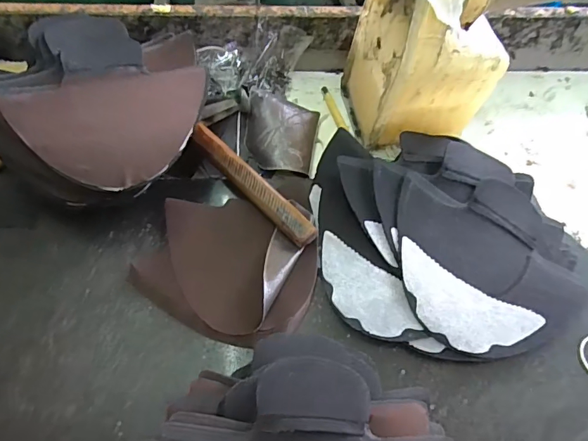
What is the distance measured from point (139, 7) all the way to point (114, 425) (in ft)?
1.422

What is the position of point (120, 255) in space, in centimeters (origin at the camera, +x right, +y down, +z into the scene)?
(-16.9, 3.4, 40.6)

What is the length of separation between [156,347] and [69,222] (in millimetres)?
156

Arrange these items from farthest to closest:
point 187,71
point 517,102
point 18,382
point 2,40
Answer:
1. point 517,102
2. point 2,40
3. point 187,71
4. point 18,382

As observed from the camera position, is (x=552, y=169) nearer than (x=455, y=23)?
No

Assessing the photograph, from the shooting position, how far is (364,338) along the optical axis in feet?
1.261

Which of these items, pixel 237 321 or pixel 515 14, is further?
pixel 515 14

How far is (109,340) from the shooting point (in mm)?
368

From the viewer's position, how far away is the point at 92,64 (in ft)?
1.328

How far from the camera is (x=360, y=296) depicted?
0.392m

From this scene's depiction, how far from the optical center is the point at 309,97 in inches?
21.31

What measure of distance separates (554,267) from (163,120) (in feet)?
1.275

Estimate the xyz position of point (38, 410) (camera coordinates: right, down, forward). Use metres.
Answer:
(-0.207, 0.154, 0.334)

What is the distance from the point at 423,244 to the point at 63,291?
33.6 centimetres

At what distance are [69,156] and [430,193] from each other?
0.333 metres

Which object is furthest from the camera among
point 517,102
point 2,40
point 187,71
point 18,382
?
point 517,102

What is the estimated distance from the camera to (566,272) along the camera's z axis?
41.9 cm

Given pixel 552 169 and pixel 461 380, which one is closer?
pixel 461 380

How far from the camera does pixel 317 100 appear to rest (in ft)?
1.775

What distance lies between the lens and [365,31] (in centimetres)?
47.0

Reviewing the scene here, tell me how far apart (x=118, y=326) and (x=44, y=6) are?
36.7cm

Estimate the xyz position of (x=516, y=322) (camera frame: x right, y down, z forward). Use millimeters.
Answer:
(192, 89, 386)

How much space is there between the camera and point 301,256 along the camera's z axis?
41.0 cm
